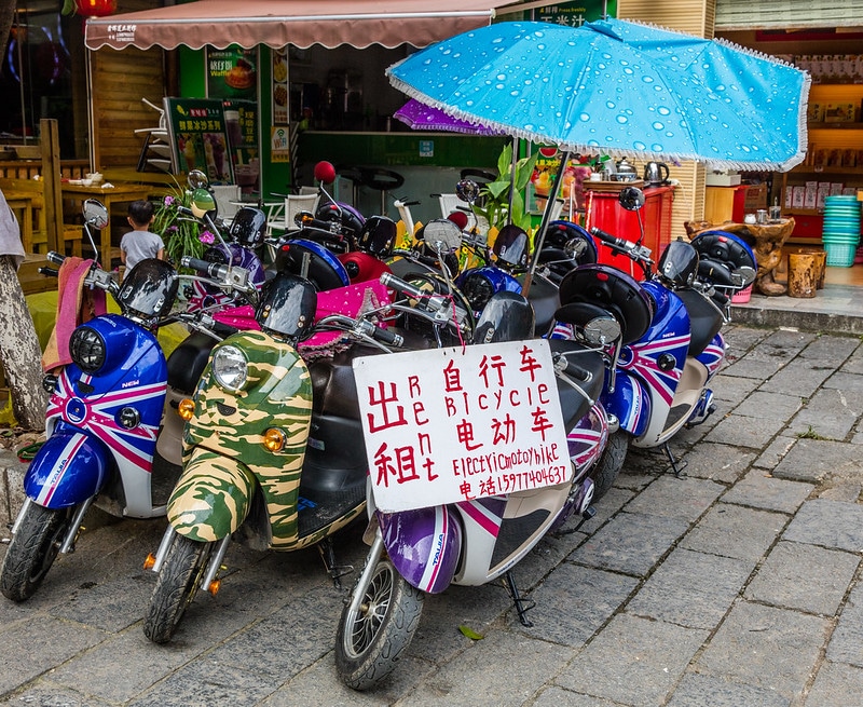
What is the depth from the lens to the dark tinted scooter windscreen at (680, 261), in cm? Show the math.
Opposite edges: (678, 240), (678, 287)
Actual size across the view ≈ 25.6 cm
Size in pixels = 287 - 240 = 47 px
Focal length ≈ 1000 px
Depth = focal length * actual size / size in pixels = 1000 * 25.6 / 47 = 544.7 cm
